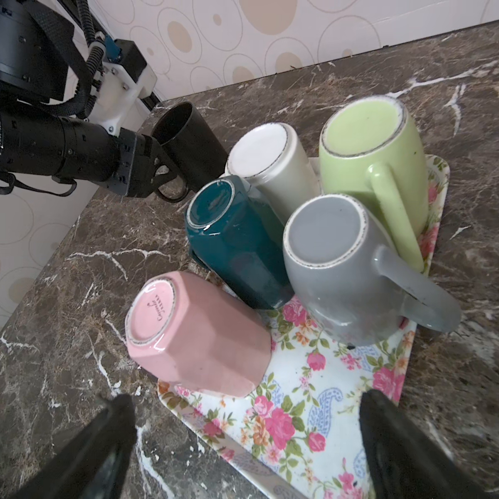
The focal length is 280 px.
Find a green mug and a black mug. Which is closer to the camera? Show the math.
Green mug: pixel (372, 163), depth ≈ 18.3 cm
Black mug: pixel (181, 132), depth ≈ 36.1 cm
Comparison: 18.3 < 36.1
Closer to the camera: green mug
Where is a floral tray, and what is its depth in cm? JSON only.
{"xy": [287, 433], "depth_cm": 22.3}
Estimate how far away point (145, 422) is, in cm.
29.6
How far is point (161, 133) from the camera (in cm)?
41.6
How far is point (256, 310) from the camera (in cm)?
28.8
